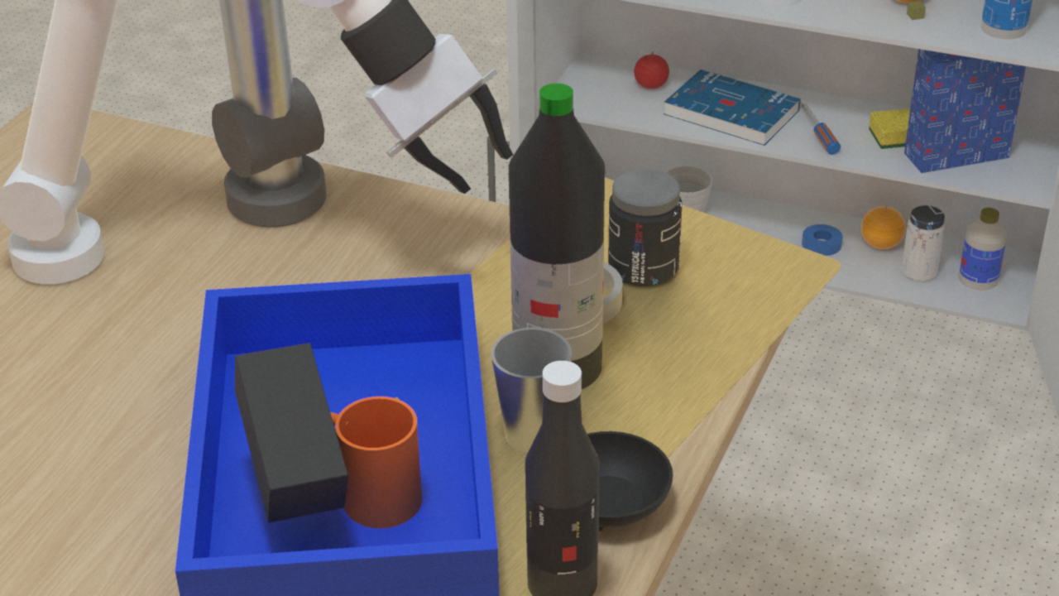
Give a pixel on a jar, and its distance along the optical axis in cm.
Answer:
(644, 227), 175.9 cm

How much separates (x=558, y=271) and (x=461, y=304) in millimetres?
127

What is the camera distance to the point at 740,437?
8.702 ft

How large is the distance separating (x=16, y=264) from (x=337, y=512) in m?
0.520

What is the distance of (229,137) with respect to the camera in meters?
1.870

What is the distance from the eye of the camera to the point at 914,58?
9.477 ft

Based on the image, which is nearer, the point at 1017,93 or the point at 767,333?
the point at 767,333

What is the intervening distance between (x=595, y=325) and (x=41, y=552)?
0.544 meters

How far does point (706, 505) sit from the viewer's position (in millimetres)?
2534

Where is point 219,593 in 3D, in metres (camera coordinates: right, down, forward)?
(-0.252, 0.240, 1.407)

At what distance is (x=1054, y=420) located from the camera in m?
2.675

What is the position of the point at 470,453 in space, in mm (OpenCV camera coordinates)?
(-55, 144, 1603)

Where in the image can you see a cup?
(524,391)

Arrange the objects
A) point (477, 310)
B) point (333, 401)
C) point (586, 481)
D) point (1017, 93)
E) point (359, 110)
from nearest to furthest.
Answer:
point (586, 481) < point (333, 401) < point (477, 310) < point (1017, 93) < point (359, 110)

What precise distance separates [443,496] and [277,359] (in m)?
0.198

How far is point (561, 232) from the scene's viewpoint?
1559 millimetres

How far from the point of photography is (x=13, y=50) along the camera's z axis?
366.2 cm

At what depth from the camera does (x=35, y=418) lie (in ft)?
5.435

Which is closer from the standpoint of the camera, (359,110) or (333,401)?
(333,401)
